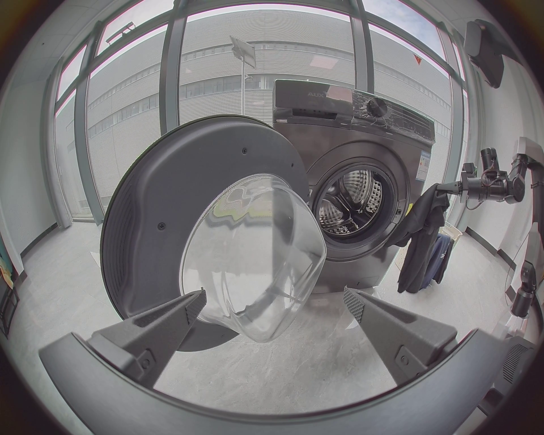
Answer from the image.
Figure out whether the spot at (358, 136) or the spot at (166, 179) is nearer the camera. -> the spot at (166, 179)
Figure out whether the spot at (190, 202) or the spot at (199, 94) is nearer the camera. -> the spot at (190, 202)
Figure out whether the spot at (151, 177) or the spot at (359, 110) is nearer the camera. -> the spot at (151, 177)
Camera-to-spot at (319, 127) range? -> 354 millimeters
